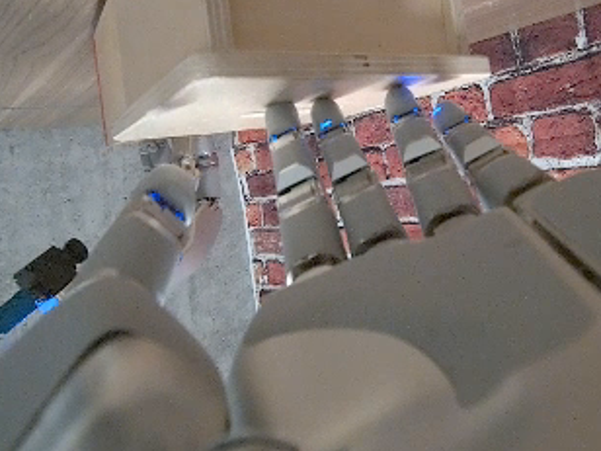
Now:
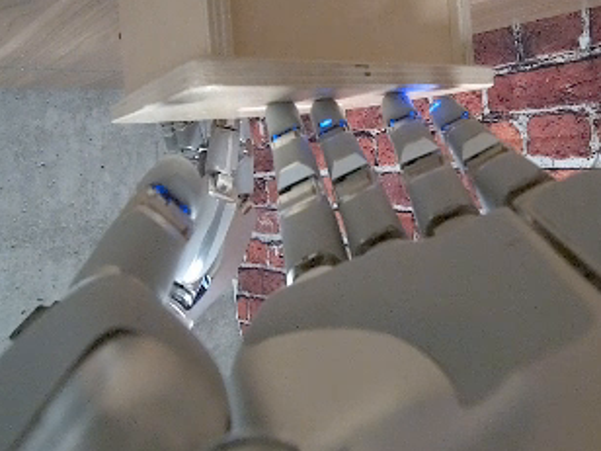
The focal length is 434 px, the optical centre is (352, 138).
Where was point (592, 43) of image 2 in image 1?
[588, 42]
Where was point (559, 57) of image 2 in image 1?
[557, 59]
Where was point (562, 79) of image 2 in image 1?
[563, 79]
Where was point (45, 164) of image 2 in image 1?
[71, 199]
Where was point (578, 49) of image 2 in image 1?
[576, 49]
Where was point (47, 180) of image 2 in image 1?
[73, 213]
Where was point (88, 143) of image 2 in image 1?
[110, 176]
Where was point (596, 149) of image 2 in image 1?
out of view
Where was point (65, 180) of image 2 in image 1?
[90, 213]
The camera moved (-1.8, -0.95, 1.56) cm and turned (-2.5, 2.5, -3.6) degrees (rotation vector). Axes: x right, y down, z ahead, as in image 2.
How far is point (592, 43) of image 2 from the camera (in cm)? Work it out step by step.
Match in image 1: (588, 42)
Lens distortion: small, but non-square pixels can throw off triangulation
Depth by eye ≈ 57.0 cm
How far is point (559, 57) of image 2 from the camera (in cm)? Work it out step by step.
Match in image 1: (557, 59)
Lens distortion: small, but non-square pixels can throw off triangulation
Depth by eye ≈ 59.9 cm
